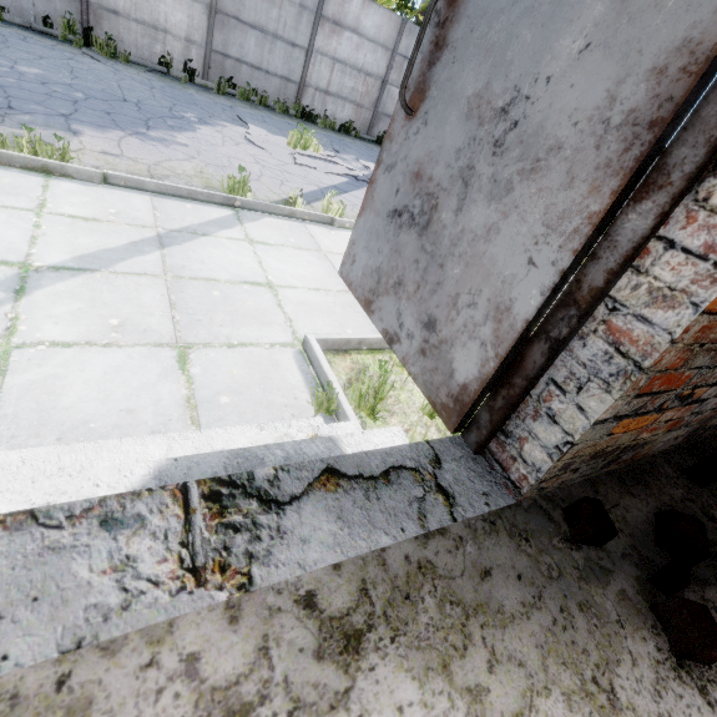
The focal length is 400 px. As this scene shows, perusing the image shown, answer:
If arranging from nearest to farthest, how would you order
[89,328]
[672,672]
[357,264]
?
[672,672] < [357,264] < [89,328]

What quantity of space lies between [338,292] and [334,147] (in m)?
8.37

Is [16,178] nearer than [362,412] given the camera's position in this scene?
No

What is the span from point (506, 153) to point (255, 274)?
348 centimetres

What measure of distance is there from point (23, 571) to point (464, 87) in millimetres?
1826

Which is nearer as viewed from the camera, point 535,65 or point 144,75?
point 535,65

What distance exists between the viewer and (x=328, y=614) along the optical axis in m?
0.90

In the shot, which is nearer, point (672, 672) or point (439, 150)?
point (672, 672)

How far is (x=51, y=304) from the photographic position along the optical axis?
9.91ft

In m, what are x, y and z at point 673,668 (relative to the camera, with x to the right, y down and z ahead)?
(0.85, 0.84, 1.07)

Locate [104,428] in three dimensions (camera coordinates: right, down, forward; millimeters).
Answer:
(-1485, 406, 2398)

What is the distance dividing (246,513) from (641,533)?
55.2 inches

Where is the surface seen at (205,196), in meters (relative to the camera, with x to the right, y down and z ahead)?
(-2.02, -2.16, 5.33)

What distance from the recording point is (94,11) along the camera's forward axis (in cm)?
1020

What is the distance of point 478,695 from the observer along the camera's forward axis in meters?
0.87

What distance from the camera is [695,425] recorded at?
1.81 metres

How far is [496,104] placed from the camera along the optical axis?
4.23 feet

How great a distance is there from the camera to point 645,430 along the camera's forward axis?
1454mm

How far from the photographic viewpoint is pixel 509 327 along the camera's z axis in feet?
4.16

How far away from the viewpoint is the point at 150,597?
819 millimetres

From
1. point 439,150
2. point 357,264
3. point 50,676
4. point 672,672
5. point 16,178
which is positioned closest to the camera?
point 50,676

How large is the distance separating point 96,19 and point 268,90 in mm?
4568

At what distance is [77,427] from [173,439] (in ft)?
2.20
